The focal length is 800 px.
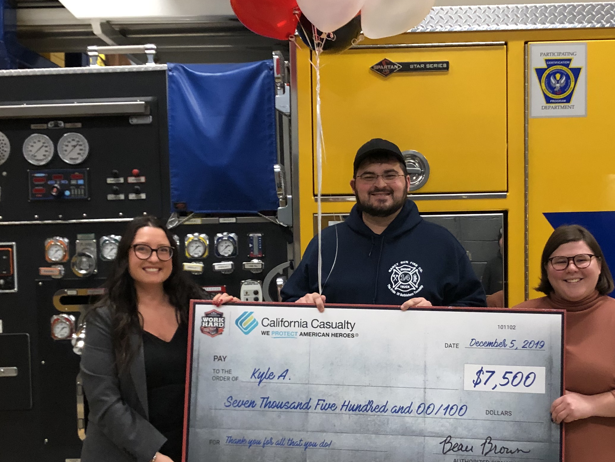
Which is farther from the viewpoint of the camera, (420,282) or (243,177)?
(243,177)

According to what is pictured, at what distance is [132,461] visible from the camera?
2907 millimetres

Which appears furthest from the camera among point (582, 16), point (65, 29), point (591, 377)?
point (65, 29)

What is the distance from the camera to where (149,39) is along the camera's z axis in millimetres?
4373

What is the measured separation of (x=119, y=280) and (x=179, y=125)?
1.04 meters

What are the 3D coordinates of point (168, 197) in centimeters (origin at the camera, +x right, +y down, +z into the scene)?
(-66, -15, 389)

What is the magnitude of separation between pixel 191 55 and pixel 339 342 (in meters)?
2.12

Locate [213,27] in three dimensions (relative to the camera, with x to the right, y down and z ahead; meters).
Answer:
(-0.47, -1.02, 4.23)

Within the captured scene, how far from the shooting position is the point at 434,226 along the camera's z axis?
3.17 meters

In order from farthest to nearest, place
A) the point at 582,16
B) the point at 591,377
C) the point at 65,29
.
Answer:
1. the point at 65,29
2. the point at 582,16
3. the point at 591,377

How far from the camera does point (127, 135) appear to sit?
12.8ft

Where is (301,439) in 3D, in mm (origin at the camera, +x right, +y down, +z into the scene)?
(-24, 774, 2942)

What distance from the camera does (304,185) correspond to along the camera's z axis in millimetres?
3619

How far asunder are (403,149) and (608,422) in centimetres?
147

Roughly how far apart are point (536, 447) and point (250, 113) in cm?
193

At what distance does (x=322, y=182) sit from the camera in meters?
3.60

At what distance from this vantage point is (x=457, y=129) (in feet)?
11.6

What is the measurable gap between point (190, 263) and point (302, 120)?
2.84ft

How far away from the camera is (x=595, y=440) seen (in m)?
2.68

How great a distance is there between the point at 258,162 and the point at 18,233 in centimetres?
122

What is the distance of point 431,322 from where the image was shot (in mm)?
2895

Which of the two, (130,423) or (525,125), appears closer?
(130,423)

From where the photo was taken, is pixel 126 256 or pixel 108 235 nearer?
pixel 126 256
